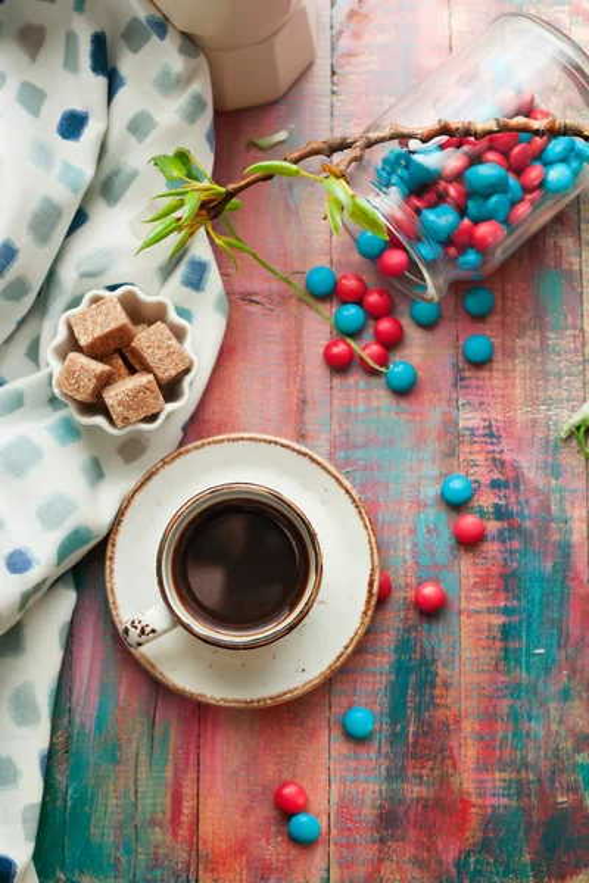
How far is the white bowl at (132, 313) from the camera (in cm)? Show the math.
Opposite edges: (123, 287), (122, 436)
Real size ≈ 6.3 cm
Size in pixels = √((123 - 122)² + (436 - 287)²) = 149 px
Focal length ≈ 1840 px
Depth = focal length · real size / size in pixels = 1840 · 6.3 / 149 = 77.8 cm
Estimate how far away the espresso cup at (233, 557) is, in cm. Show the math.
Opposite edges: (126, 642), (311, 525)
Real size ≈ 9.1 cm
Size in pixels = √((311 - 126)² + (642 - 525)²) = 219 px
Depth = focal length · real size / size in pixels = 1840 · 9.1 / 219 = 76.5 cm
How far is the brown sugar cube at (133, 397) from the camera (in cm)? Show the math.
Opposite edges: (107, 411), (160, 389)
Real size ≈ 2.4 cm
Size in pixels = √((160 - 107)² + (411 - 389)²) = 57 px
Depth = focal length · real size / size in pixels = 1840 · 2.4 / 57 = 77.5 cm
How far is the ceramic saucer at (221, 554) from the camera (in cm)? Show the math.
Opposite edges: (103, 571), (379, 571)
Real size ≈ 11.7 cm
Size in pixels = 379 - 103 = 276 px
Depth = focal length · real size / size in pixels = 1840 · 11.7 / 276 = 78.0 cm
